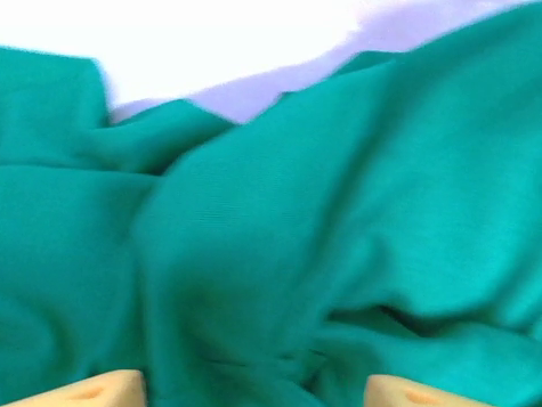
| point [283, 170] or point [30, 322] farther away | point [30, 322] |
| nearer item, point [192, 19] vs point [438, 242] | point [438, 242] |
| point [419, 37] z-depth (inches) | 10.1 |
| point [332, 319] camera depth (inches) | 5.6 |
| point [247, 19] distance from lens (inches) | 9.8 |
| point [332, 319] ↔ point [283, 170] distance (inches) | 2.0 |
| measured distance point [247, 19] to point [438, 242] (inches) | 6.7 |
